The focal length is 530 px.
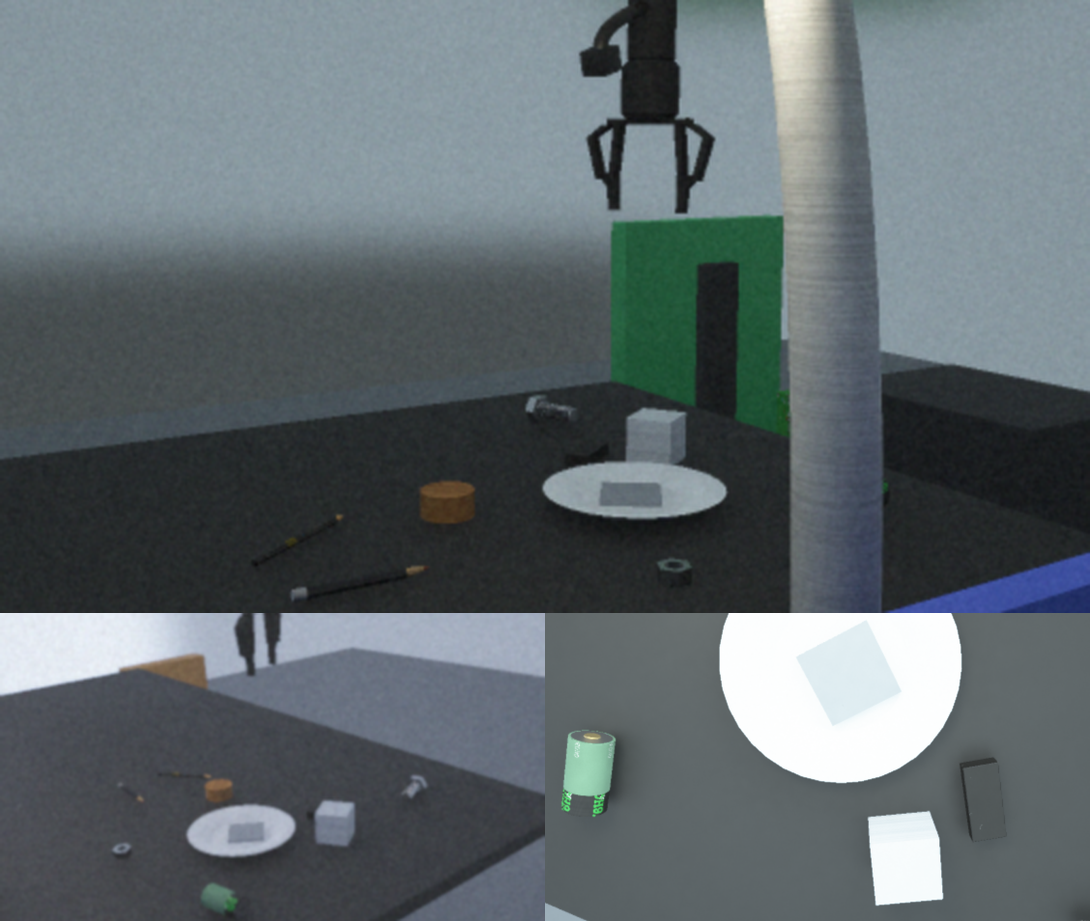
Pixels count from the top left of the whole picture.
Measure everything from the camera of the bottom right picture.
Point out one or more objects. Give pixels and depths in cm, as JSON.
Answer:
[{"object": "battery", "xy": [587, 773], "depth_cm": 41.7}, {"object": "plate", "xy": [816, 613], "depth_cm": 39.5}, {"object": "cube", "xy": [904, 858], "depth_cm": 39.9}, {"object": "block", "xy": [983, 799], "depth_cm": 41.9}, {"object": "tile", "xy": [848, 673], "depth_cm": 40.2}]

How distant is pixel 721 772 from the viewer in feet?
1.455

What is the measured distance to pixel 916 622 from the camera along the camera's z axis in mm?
386

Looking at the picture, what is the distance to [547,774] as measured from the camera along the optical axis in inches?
17.87

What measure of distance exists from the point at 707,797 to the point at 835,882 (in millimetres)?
133

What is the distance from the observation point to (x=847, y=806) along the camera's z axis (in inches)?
17.52

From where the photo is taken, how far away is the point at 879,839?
0.403m

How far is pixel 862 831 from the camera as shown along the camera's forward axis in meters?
0.451

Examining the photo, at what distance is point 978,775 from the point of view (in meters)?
0.413

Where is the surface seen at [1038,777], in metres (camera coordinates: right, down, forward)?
(0.184, 0.009, 0.426)

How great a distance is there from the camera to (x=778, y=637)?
0.402 metres

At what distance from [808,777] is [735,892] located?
0.133 m

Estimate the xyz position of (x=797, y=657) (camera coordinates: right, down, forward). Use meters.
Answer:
(-0.015, -0.084, 0.401)

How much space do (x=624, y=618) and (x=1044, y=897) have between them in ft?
1.382
